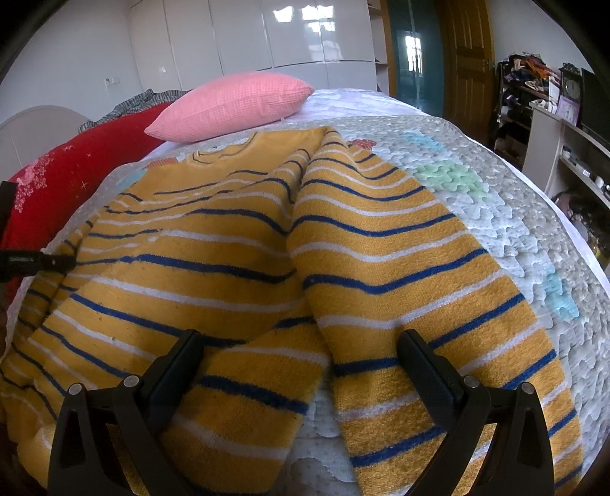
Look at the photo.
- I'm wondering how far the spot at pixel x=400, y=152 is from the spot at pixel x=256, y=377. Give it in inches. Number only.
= 12.5
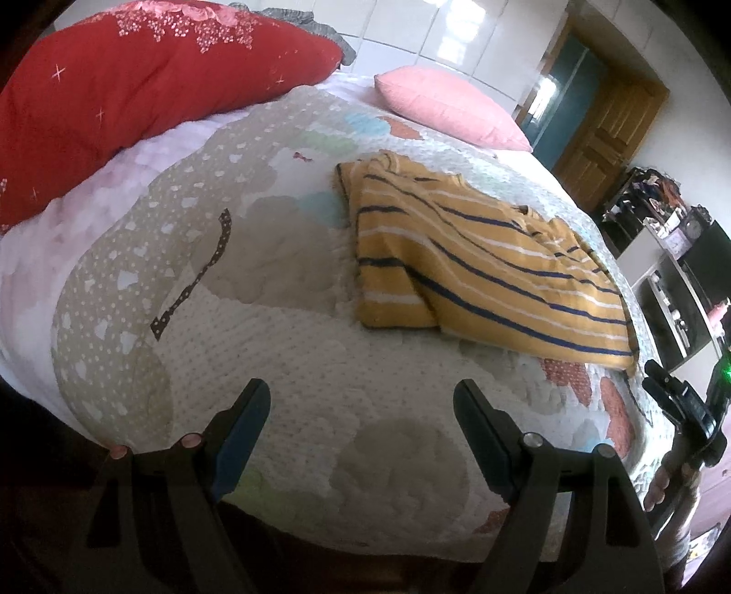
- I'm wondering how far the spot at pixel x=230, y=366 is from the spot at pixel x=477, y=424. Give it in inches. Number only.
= 4.7
